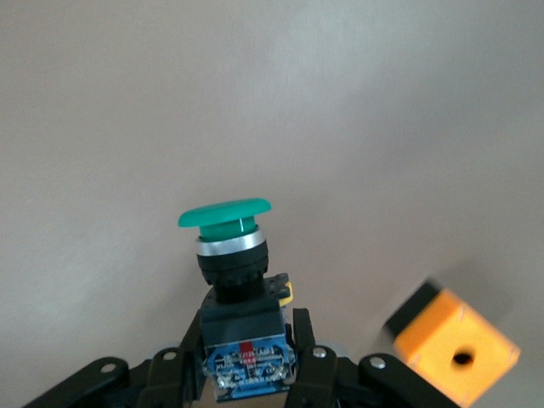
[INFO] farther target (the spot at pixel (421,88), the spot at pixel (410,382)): The spot at pixel (421,88)
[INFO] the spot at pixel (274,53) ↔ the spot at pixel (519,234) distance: 31 cm
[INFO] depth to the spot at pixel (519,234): 34 cm
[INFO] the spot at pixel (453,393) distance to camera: 30 cm
